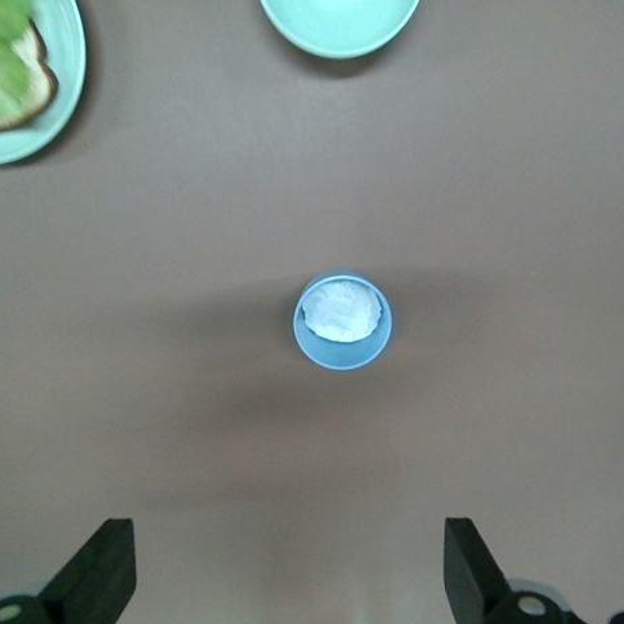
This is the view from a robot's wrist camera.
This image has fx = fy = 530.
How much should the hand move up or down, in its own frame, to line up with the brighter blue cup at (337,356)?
0.011 m up

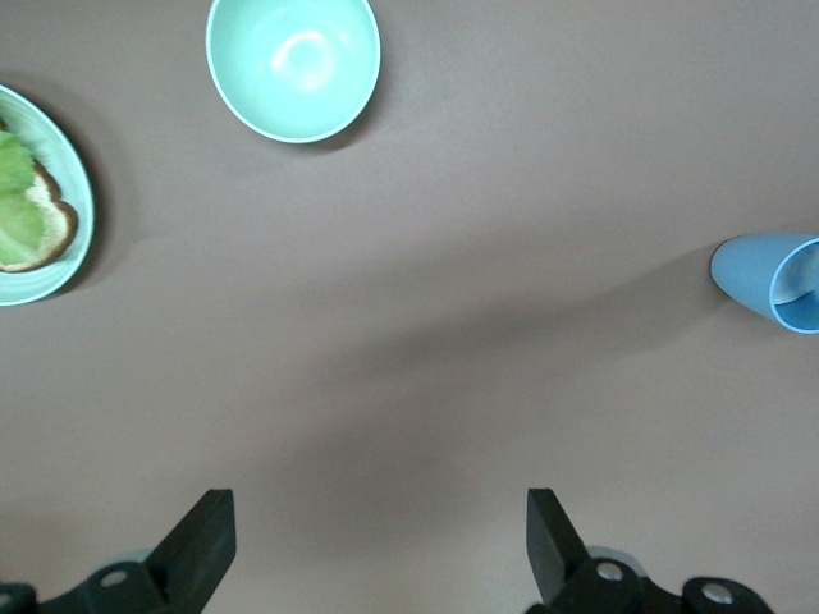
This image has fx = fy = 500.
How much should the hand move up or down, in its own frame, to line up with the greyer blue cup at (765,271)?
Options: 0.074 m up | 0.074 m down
0.074 m up

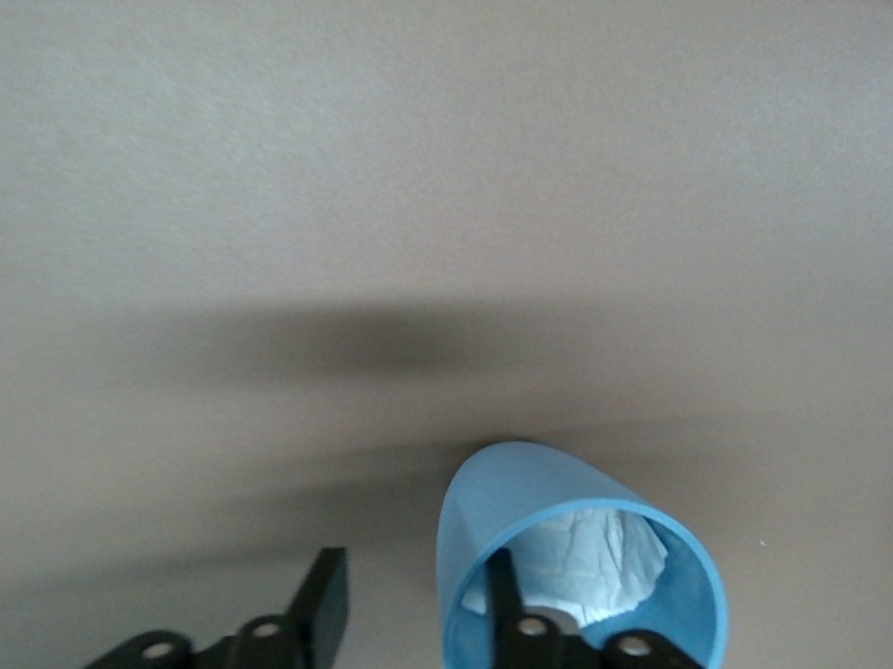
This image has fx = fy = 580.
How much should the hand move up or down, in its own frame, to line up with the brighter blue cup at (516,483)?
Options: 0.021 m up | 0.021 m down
0.021 m up

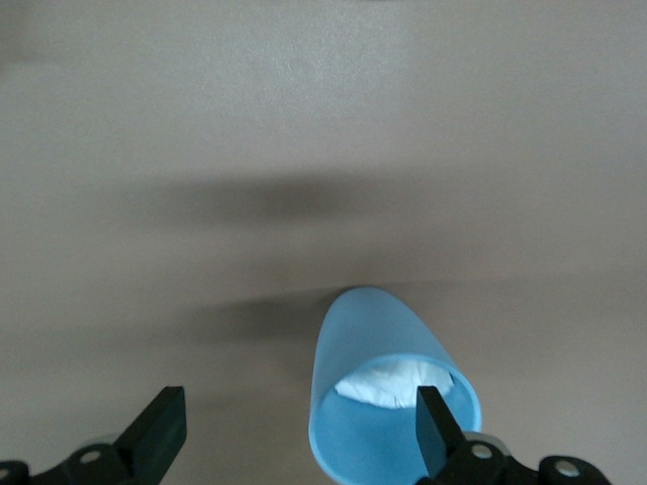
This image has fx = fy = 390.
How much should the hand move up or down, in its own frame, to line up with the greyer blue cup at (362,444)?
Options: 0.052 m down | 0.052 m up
0.052 m down

